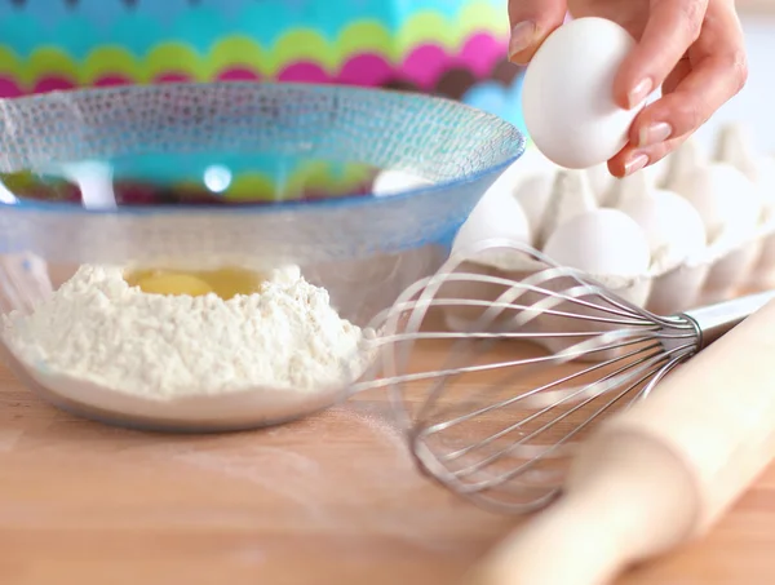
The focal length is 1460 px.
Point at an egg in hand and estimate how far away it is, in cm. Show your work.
Pixel: (578, 93)
Endpoints: (568, 167), (587, 18)
Apparent size = √((587 − 568)² + (167 − 18)²) = 150 px
True size ≈ 5.7 cm
Depth = focal length × true size ÷ apparent size = 1460 × 5.7 ÷ 150 = 55.5 cm
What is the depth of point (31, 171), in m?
0.630
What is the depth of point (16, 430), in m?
0.569
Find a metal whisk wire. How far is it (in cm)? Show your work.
Pixel: (540, 407)
Endpoints: (403, 422), (682, 317)
Apparent size = √((682 − 403)² + (422 − 317)²) = 298 px
True size ≈ 11.8 cm
Depth = focal length × true size ÷ apparent size = 1460 × 11.8 ÷ 298 = 57.8 cm
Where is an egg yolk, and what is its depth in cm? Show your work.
Pixel: (196, 282)
Endpoints: (127, 282), (260, 283)
Apparent size = √((260 − 127)² + (283 − 282)²) = 133 px
True size ≈ 5.0 cm
Depth = focal length × true size ÷ apparent size = 1460 × 5.0 ÷ 133 = 54.9 cm
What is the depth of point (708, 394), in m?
0.486
